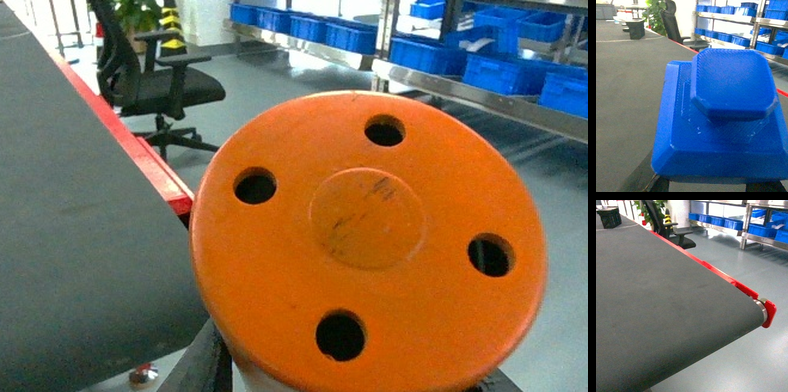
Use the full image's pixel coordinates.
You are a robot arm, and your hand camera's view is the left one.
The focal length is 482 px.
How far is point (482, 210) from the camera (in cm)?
6.5
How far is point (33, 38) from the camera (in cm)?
139.0
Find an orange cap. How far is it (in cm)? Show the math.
Position in the image: (366, 248)
Edges: (192, 249), (543, 249)
Apparent size = 543 − 192 = 351 px
True size ≈ 4.7 cm
Distance = focal length × true size / apparent size = 482 × 4.7 / 351 = 6.5 cm
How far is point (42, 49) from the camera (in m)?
1.27
